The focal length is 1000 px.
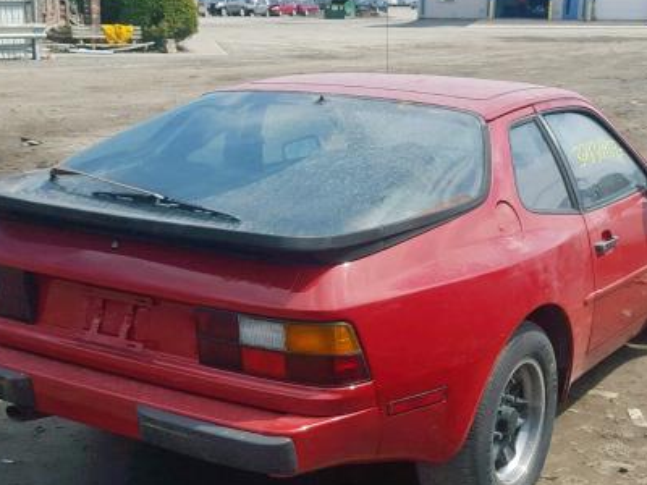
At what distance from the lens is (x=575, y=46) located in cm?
3488

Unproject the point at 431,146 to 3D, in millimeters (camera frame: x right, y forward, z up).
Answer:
(415, 3826, 371)

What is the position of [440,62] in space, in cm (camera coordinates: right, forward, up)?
(320, 2703, 492)

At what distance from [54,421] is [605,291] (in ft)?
8.37

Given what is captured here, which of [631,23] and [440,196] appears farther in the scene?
[631,23]

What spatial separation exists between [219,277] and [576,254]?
5.27 feet

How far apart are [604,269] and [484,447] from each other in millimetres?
1211

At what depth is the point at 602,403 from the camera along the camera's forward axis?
4.83 metres

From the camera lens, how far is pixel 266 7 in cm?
6769

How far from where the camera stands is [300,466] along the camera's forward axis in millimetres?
3012

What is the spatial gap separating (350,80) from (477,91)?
23.9 inches

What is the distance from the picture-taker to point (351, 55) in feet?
93.9

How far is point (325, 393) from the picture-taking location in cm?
305

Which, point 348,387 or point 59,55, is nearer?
point 348,387

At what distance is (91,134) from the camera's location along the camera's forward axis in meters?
12.8

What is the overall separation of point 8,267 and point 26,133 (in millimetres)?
9628

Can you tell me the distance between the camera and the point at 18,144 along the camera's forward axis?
39.1 ft

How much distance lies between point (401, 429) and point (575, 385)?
2.11 meters

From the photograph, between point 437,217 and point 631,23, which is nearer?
point 437,217

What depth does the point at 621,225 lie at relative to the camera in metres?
4.49

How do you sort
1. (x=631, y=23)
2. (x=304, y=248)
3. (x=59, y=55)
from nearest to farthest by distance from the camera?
(x=304, y=248), (x=59, y=55), (x=631, y=23)

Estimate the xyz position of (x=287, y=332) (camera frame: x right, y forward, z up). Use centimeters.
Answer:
(-11, 306, -27)

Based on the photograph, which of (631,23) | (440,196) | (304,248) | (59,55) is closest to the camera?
(304,248)
